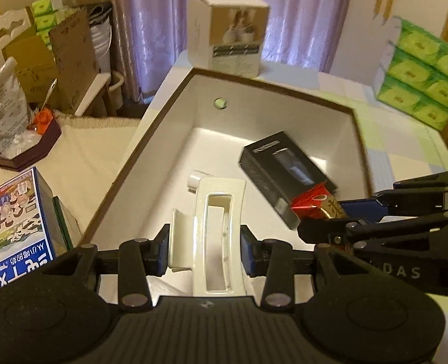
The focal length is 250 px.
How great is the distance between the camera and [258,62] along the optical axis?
1.502 ft

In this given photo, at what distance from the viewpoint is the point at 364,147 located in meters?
0.255

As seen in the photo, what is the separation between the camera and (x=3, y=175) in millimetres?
582

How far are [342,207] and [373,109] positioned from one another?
46.3cm

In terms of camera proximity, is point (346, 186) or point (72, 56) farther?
point (72, 56)

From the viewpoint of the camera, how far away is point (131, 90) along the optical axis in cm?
140.4

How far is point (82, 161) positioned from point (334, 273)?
758 mm

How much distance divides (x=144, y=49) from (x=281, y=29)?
775mm

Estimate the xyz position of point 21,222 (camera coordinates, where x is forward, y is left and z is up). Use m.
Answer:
(0.308, 0.342, -0.073)

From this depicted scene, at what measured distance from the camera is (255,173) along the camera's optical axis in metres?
0.317

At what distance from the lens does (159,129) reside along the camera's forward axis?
25.7 cm

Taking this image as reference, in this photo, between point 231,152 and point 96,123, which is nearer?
point 231,152

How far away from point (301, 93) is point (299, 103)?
15mm

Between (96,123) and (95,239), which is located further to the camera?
(96,123)

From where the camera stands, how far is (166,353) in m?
0.044

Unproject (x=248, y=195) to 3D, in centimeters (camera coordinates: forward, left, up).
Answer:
(32.6, -3.2, -1.7)

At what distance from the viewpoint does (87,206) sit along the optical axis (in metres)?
0.577

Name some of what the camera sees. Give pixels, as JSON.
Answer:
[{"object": "cream hair clip", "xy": [219, 234]}]
